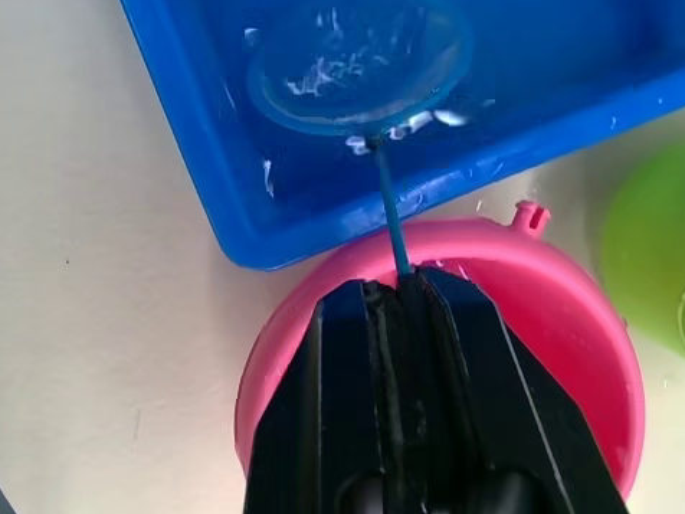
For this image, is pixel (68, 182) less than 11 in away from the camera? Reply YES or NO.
YES

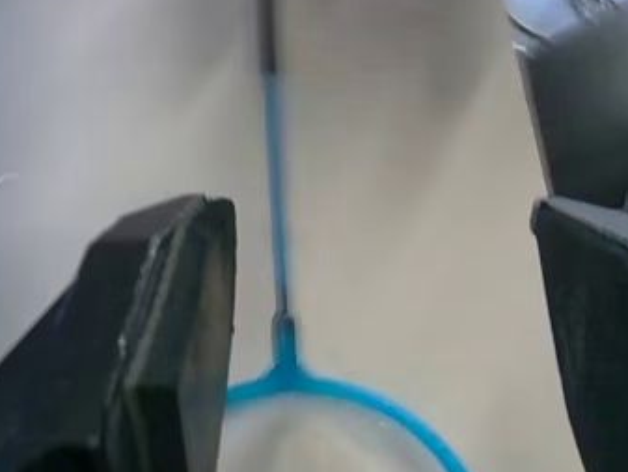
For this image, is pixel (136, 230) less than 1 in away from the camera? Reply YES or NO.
NO

